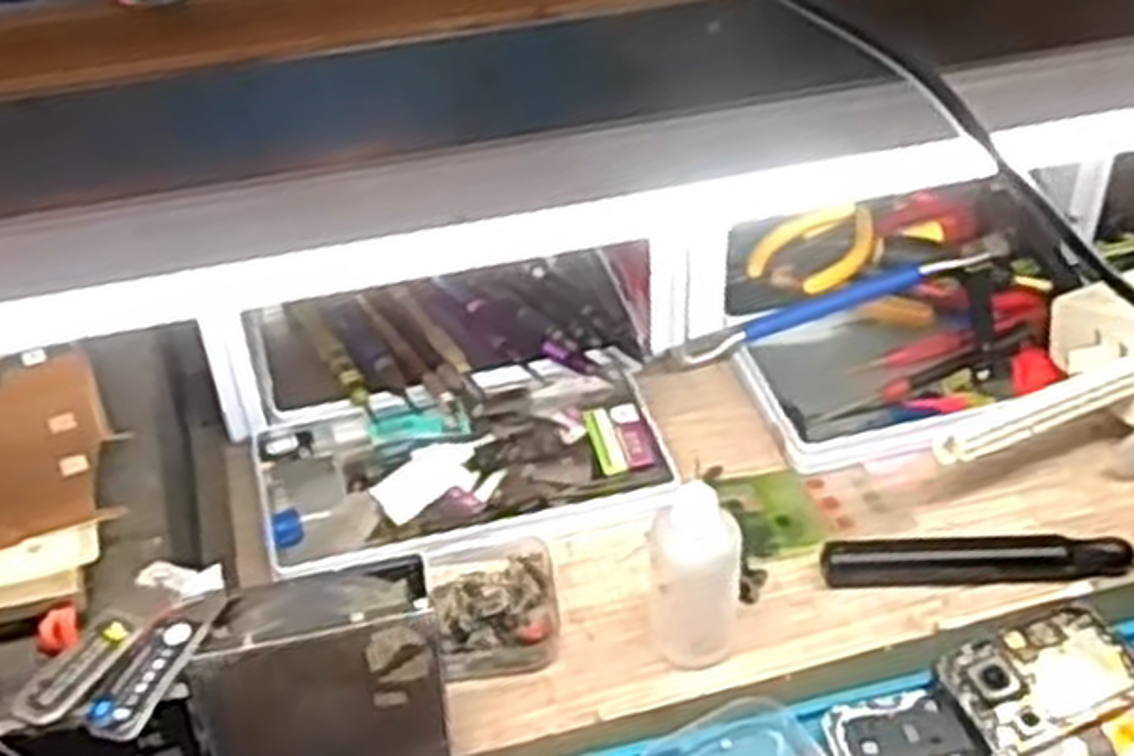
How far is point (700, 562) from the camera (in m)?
0.492
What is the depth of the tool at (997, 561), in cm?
55.6
